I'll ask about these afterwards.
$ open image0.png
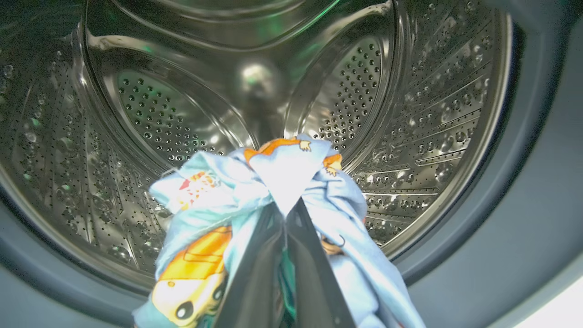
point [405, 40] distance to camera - 34.7 cm
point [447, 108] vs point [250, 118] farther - Point [250, 118]
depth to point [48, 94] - 23.1 cm
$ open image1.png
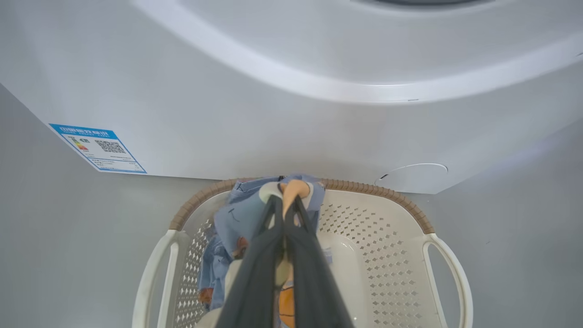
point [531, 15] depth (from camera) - 15.8 cm
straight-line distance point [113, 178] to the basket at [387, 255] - 42.4 cm
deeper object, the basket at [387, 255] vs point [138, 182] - Point [138, 182]
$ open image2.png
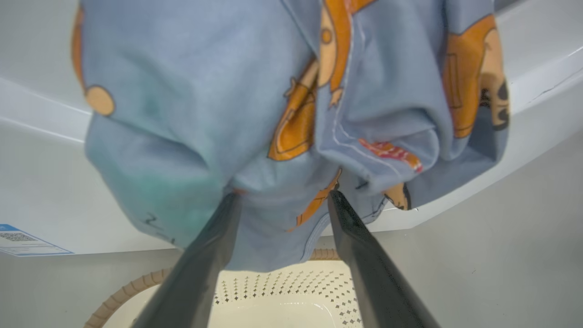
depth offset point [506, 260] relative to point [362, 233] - 33.7 cm
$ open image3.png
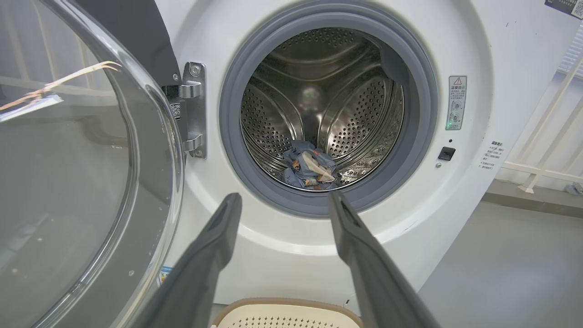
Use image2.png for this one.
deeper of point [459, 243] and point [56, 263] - Point [459, 243]
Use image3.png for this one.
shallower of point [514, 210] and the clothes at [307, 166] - The clothes at [307, 166]
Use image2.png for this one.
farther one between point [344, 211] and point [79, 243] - Point [79, 243]
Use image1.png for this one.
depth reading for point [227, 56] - 17.2 cm
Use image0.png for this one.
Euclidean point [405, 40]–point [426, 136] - 15.6 cm
